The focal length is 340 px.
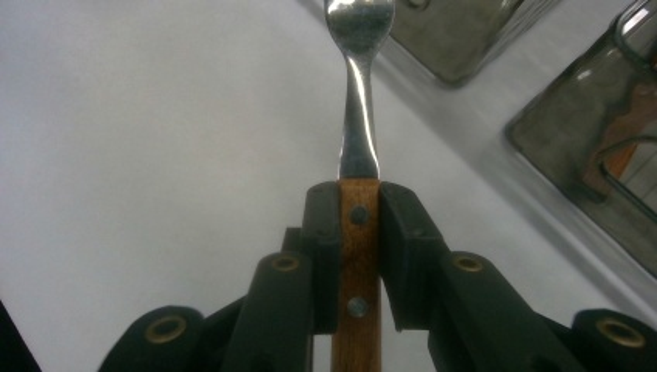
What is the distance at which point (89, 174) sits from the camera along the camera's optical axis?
0.586 ft

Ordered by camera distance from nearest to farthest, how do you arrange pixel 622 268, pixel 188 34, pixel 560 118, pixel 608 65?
pixel 608 65
pixel 560 118
pixel 622 268
pixel 188 34

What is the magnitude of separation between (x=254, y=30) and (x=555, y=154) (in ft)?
0.568

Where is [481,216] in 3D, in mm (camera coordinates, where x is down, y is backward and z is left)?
(15, -169, -78)

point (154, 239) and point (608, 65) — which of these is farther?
point (154, 239)

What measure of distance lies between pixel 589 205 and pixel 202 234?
0.623 ft

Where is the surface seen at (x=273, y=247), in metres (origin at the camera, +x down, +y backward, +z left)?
(0.030, -0.168, 0.027)

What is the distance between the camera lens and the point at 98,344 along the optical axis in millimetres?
159

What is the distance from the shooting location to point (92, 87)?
0.627 ft

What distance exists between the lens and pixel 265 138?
0.596 ft

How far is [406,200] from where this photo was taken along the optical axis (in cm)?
8.6

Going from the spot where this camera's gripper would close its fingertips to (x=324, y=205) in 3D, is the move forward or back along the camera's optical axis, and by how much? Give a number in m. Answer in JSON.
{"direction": "back", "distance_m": 0.028}

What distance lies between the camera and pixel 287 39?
19.6cm

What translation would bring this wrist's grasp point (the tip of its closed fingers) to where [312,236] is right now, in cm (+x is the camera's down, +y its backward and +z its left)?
(0.2, 4.0, 1.2)

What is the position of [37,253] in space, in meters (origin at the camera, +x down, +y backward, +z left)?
(0.033, -0.169, 0.146)

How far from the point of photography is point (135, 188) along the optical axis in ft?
0.578

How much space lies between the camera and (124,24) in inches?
7.90

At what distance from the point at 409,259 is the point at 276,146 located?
0.124 m

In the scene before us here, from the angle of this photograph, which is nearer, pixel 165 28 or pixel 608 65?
pixel 608 65

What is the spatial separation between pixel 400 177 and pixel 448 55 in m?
0.065

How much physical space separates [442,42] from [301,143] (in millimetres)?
86

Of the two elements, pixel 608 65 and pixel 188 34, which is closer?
pixel 608 65

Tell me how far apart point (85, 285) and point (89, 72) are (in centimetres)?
12.1

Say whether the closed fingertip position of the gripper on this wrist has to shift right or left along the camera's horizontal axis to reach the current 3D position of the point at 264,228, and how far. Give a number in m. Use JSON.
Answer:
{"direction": "left", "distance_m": 0.041}

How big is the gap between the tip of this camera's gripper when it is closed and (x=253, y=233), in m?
0.075

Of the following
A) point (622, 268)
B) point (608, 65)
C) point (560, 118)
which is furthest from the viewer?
point (622, 268)

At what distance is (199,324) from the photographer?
5.8 centimetres
